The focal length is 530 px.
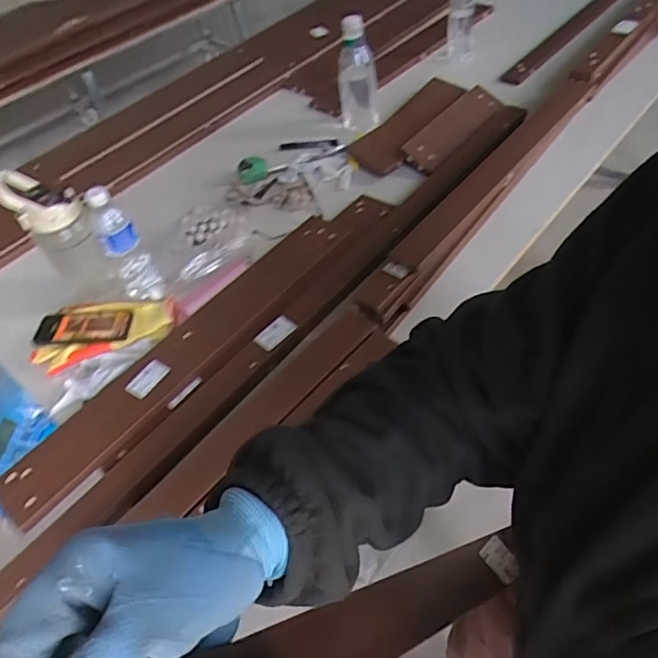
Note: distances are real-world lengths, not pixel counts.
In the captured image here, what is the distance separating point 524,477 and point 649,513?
4.70 inches

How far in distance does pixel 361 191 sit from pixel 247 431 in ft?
2.089

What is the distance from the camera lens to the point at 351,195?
1.199 meters

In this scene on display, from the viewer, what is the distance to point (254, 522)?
26.2 centimetres

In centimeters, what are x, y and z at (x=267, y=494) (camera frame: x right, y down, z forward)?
(-3.2, 8.5, 27.0)

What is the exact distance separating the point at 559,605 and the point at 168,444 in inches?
24.15

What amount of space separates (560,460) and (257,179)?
1.111 m

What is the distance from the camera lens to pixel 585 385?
0.270 m

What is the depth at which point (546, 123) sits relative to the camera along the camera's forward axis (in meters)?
1.105

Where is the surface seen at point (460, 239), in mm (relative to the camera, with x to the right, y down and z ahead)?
(240, -163, 961)

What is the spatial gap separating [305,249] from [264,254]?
82 mm

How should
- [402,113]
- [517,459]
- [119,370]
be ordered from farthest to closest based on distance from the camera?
[402,113] > [119,370] > [517,459]

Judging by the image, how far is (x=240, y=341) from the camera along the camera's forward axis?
2.943 ft

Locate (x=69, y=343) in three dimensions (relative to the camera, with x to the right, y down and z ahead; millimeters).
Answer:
(-458, 25, 930)

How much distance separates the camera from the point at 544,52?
171.4cm

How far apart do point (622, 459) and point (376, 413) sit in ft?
0.460

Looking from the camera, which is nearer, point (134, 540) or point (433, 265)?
point (134, 540)

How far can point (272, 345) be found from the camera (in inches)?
34.01

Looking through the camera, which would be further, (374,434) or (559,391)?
(374,434)

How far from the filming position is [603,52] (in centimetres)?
132.0

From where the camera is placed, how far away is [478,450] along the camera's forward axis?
0.356 metres

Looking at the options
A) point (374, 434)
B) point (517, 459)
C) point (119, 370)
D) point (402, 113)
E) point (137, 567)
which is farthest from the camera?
point (402, 113)

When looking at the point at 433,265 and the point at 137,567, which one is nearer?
the point at 137,567
